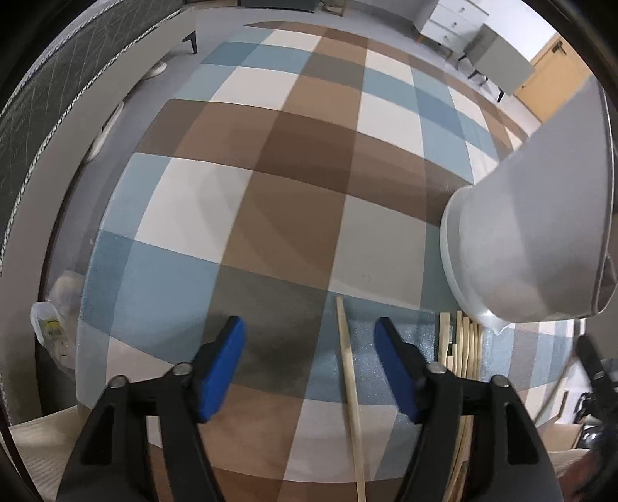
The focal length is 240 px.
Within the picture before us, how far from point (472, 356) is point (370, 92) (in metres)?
0.247

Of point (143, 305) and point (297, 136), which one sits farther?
point (297, 136)

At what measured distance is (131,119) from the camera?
0.138 meters

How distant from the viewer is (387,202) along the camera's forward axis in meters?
0.153

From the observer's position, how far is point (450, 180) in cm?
17.2

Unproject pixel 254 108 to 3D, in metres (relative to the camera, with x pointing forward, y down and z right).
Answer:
(0.155, -0.121, -0.042)

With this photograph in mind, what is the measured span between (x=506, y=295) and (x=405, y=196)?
0.320 ft

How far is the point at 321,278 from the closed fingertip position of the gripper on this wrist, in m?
0.028

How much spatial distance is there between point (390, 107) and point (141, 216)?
0.226m

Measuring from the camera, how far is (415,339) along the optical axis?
0.442ft

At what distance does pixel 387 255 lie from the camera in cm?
14.4

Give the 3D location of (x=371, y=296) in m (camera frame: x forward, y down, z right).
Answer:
(0.136, 0.020, 0.037)

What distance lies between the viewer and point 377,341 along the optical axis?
0.366ft

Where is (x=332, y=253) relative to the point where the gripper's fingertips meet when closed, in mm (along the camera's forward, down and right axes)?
(8, -41, 15)

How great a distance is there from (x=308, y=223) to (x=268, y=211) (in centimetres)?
2.5

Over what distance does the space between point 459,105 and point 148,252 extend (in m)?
0.370

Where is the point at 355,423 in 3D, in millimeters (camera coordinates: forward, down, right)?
(118, 96, 28)

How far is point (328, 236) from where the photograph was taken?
14.0 cm

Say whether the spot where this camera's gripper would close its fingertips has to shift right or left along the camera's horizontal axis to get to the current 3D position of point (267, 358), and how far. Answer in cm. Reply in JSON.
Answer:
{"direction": "left", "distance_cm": 2.1}

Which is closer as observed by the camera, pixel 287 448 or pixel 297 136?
pixel 287 448

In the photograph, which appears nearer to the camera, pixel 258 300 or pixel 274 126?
pixel 258 300

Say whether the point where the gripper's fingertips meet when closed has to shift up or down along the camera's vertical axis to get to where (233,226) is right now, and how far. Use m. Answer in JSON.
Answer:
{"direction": "up", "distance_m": 0.056}

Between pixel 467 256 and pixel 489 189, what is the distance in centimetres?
4.2

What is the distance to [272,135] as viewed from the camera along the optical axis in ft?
0.496

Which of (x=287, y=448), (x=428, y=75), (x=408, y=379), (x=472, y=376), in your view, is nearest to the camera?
(x=408, y=379)

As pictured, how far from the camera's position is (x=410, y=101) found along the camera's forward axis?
0.627 ft

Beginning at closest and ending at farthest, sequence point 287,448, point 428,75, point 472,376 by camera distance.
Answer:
point 287,448
point 472,376
point 428,75
